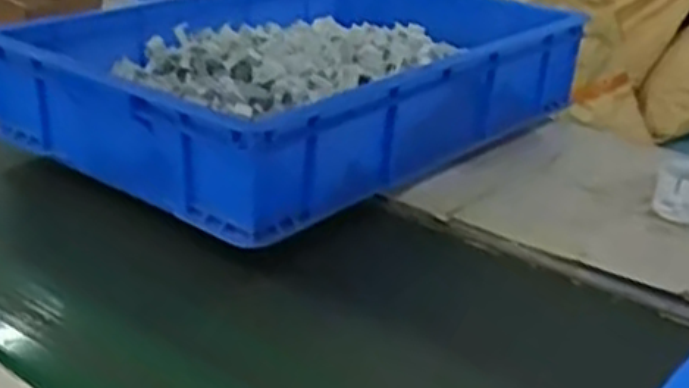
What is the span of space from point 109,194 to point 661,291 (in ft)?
1.866

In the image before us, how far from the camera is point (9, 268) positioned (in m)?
1.011

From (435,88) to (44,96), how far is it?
1.286ft

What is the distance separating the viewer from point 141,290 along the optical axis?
1.105 metres

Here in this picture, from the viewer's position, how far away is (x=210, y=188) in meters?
0.854

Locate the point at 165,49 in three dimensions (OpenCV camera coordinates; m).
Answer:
(-0.211, -0.170, 1.150)

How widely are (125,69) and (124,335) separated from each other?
0.304 metres

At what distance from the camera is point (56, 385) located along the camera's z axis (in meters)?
1.124

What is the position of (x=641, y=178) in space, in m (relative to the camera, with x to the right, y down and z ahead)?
(0.333, -0.017, 1.104)

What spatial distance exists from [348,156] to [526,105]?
33.4cm

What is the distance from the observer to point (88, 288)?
1075mm

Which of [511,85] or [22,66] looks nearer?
[22,66]

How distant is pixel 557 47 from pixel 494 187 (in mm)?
261

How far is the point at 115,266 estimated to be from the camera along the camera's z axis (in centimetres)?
108.2

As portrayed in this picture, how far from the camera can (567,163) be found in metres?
1.070

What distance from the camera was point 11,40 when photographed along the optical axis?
3.256ft

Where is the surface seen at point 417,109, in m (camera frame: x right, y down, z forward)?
(0.073, -0.084, 0.980)

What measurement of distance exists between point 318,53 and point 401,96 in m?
0.176

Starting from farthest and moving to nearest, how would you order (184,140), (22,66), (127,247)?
(127,247) > (22,66) > (184,140)

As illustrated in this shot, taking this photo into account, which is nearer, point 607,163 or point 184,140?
point 184,140

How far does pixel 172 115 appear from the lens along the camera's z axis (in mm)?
861

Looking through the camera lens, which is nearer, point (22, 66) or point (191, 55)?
point (22, 66)

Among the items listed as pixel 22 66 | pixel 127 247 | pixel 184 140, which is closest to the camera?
pixel 184 140
